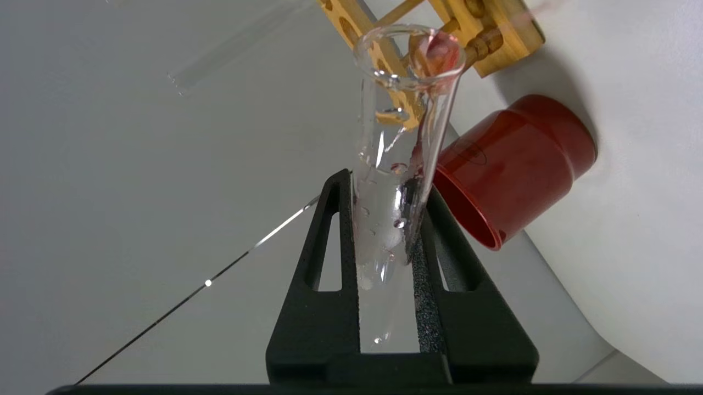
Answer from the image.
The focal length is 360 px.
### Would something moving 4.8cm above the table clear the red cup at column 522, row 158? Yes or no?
No.

